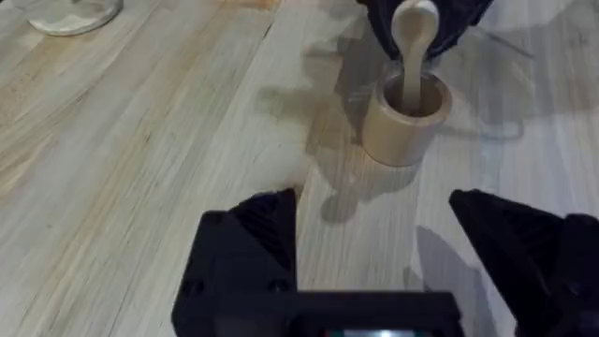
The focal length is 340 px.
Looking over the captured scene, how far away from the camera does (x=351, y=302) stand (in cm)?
10.0

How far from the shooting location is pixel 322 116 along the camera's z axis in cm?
31.9

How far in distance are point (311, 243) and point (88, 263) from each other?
0.16 m

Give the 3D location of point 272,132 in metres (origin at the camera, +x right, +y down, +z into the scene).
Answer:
(-0.022, -0.036, 0.309)

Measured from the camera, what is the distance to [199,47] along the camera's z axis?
0.36 meters

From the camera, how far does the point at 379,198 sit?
0.28 meters

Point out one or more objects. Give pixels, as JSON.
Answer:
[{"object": "single brown cylindrical cup", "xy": [404, 116]}]

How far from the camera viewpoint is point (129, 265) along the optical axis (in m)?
0.25

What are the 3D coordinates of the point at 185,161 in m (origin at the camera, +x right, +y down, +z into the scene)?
(-0.095, -0.009, 0.293)

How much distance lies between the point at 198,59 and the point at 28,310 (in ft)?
0.85

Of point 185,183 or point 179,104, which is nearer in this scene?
point 185,183

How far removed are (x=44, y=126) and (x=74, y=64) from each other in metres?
0.08

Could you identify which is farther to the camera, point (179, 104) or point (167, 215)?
point (179, 104)

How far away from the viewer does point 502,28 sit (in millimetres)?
386

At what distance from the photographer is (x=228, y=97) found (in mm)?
329

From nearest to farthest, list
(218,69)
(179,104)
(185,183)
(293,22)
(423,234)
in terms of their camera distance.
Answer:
(423,234) < (185,183) < (179,104) < (218,69) < (293,22)

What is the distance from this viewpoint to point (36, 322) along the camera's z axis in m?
0.23

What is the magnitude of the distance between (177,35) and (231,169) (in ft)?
0.62
